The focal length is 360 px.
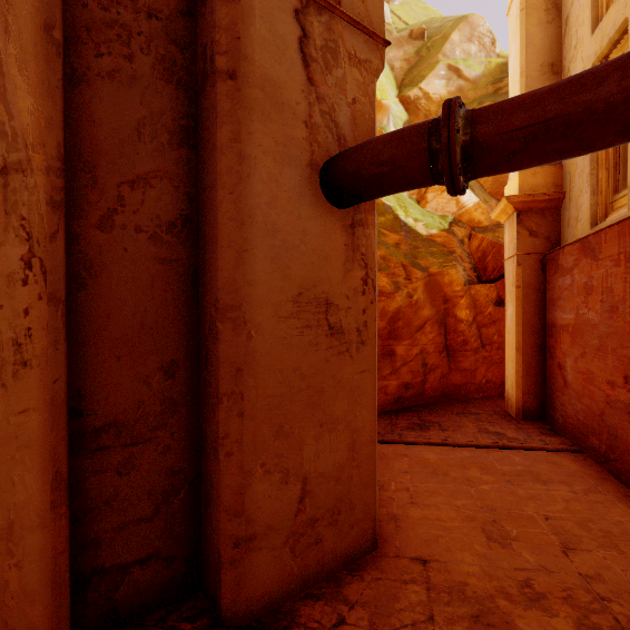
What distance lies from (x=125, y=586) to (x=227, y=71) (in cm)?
449

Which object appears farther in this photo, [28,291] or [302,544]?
[302,544]

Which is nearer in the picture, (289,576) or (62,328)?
(62,328)

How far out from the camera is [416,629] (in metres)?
2.98

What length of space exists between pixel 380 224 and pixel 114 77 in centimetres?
862

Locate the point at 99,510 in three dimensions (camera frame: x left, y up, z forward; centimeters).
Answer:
(178, -162, 302)

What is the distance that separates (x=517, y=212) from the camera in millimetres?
8634

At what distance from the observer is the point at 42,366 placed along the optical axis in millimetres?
2504

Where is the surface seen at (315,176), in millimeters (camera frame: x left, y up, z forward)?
(-15, 1362, 3509)

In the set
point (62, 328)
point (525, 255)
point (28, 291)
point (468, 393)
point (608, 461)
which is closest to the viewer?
point (28, 291)

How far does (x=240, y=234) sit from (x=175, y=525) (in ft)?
9.02

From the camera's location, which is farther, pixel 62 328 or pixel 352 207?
pixel 352 207

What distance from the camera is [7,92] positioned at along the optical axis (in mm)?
2411

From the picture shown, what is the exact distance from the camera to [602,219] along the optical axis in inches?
268

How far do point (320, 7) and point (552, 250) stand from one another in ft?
23.7

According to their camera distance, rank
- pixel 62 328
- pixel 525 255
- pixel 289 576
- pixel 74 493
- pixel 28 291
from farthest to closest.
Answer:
pixel 525 255 → pixel 289 576 → pixel 74 493 → pixel 62 328 → pixel 28 291

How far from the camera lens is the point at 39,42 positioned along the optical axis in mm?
2498

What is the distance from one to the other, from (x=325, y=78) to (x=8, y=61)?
8.25 feet

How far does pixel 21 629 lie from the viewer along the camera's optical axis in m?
2.44

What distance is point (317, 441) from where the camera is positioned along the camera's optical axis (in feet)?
11.6

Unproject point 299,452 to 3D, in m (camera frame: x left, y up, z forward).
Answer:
(0.13, -1.31, 3.40)

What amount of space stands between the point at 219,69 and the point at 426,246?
920 cm

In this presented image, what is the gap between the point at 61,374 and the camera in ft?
8.59
